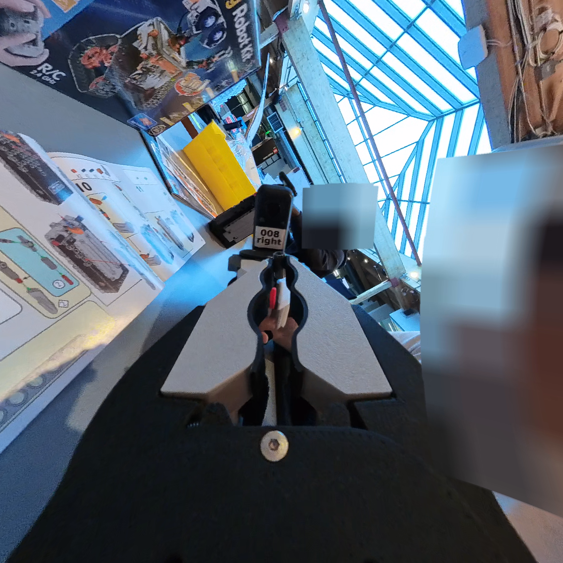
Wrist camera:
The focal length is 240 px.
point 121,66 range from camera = 246 millimeters.
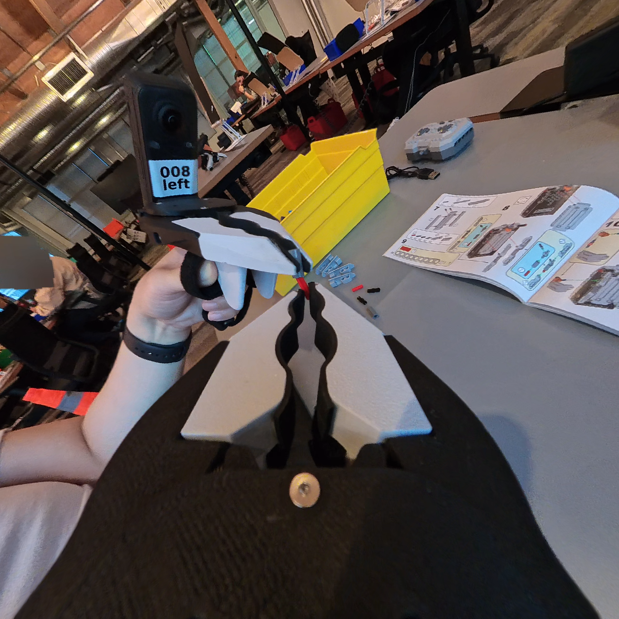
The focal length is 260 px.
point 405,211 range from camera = 397 millimeters.
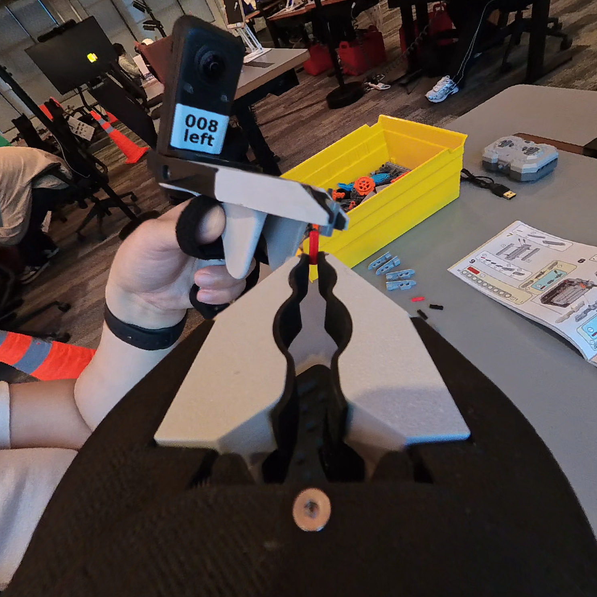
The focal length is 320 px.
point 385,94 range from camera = 2752 millimeters.
